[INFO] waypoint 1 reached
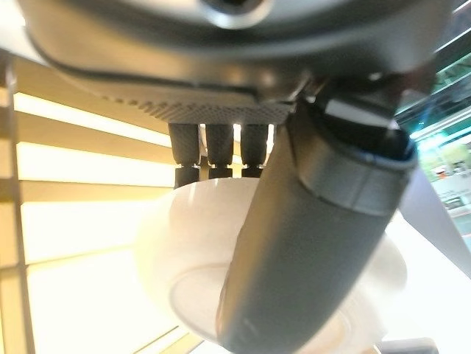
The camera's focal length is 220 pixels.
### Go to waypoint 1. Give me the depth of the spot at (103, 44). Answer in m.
Approximately 0.046 meters.

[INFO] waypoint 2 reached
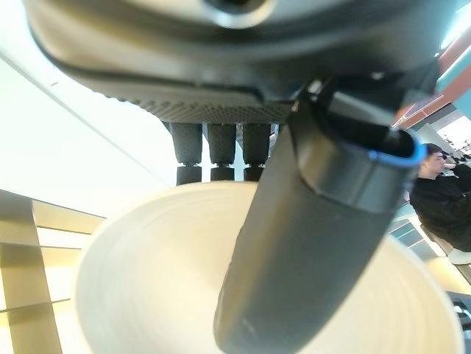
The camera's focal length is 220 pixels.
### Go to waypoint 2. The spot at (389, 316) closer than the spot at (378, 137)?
No.

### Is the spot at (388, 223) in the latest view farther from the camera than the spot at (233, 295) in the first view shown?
No.

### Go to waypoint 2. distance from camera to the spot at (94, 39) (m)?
Approximately 0.046 meters.

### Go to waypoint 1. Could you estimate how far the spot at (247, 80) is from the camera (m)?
Approximately 0.053 meters.

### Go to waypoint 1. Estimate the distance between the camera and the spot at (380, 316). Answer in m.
Approximately 0.128 meters.

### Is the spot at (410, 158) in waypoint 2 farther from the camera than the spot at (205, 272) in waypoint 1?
No.

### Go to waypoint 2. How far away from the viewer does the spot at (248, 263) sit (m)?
Approximately 0.070 meters.

